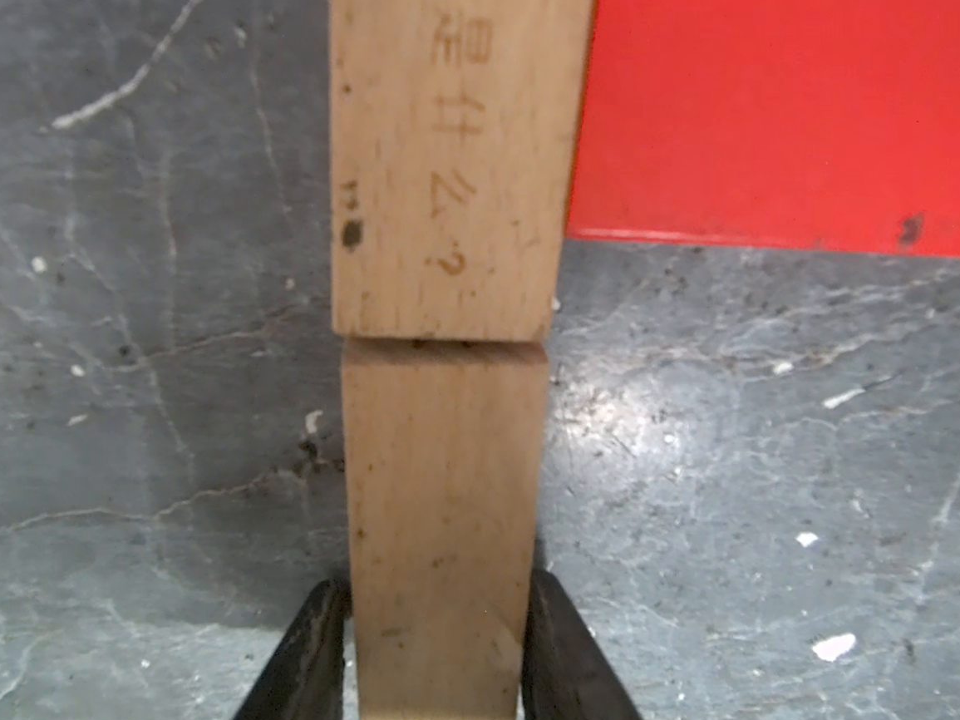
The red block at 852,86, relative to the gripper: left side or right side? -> right
